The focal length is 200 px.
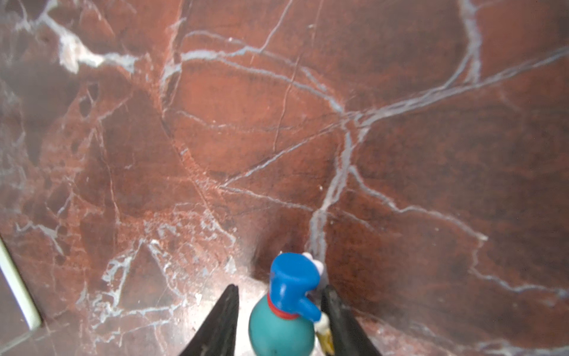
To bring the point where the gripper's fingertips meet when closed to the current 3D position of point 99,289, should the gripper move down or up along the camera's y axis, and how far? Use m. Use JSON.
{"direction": "down", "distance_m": 0.019}

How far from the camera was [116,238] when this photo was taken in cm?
12.8

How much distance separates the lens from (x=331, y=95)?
0.298 feet

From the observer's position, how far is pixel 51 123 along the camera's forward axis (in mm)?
138

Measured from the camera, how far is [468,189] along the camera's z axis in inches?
3.13

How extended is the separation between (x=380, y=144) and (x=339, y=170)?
0.066 ft

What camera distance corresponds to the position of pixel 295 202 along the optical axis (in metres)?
0.098

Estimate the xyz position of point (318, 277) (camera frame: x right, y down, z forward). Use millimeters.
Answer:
(16, 37, 80)

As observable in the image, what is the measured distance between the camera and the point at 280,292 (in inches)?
2.95

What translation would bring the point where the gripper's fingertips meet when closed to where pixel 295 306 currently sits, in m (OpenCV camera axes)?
(0.008, -0.006, -0.020)

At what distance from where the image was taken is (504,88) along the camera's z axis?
7.5 centimetres

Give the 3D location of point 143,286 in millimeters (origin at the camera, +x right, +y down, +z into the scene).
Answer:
(-83, 63, 125)

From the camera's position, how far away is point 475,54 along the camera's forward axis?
77 millimetres

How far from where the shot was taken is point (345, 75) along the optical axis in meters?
0.089

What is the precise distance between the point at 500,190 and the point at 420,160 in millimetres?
29

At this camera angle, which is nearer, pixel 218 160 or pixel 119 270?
pixel 218 160

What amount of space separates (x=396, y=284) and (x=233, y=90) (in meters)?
0.115

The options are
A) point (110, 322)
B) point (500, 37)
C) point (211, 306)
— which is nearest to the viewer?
point (500, 37)

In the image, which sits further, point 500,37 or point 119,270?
point 119,270

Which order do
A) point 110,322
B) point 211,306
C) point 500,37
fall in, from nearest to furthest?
1. point 500,37
2. point 211,306
3. point 110,322

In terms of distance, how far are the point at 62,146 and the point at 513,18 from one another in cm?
24.3

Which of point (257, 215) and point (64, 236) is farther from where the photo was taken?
point (64, 236)

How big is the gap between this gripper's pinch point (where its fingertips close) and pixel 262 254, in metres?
0.018

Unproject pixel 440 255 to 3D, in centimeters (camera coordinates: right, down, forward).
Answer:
(6.8, 3.0, 8.3)

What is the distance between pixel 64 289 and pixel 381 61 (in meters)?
0.240

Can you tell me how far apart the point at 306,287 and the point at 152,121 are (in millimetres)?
116

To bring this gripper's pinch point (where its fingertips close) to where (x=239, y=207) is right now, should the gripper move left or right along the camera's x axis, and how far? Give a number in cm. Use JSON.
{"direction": "left", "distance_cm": 1.9}
